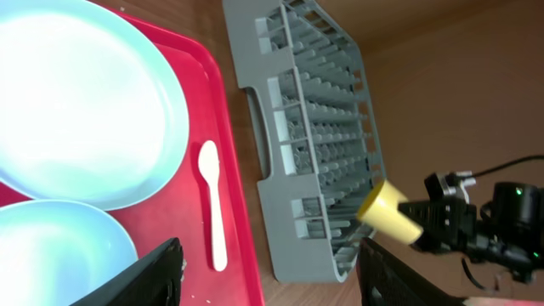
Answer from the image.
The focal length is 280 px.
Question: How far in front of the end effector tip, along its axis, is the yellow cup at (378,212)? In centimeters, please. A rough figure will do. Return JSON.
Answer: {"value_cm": 26}

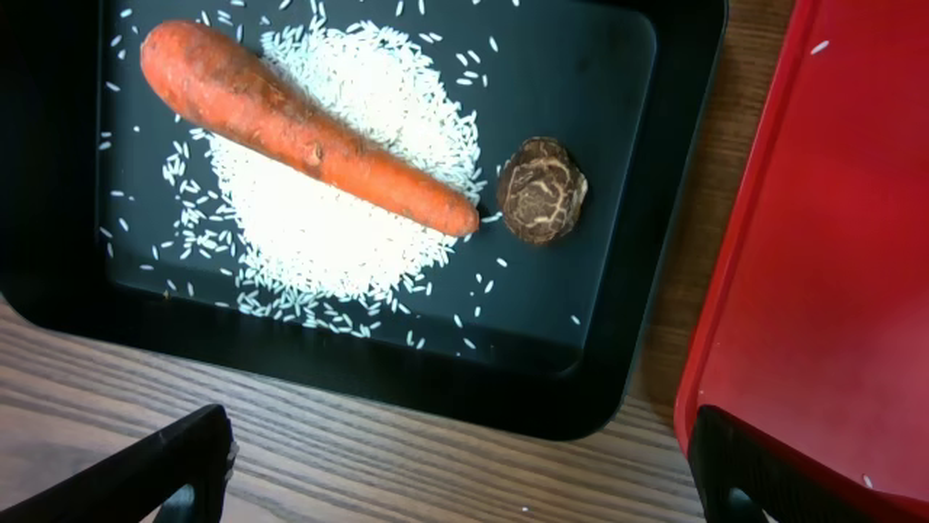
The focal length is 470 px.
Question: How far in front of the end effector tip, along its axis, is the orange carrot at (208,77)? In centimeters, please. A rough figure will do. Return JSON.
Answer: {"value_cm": 12}

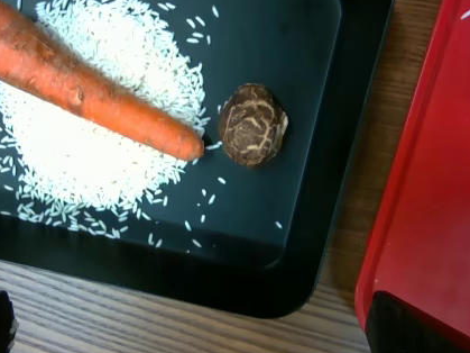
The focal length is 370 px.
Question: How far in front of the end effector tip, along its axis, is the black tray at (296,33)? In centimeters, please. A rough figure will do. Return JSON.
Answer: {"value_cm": 14}

